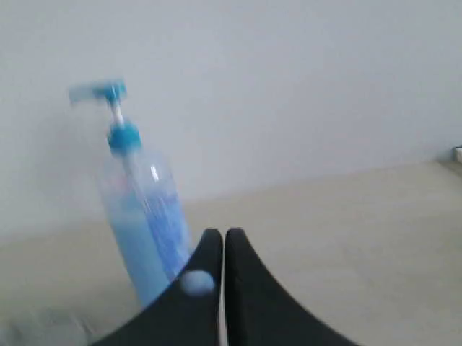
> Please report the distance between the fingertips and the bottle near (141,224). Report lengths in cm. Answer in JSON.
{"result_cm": 29.2}
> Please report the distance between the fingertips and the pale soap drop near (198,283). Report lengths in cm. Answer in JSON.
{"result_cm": 4.0}
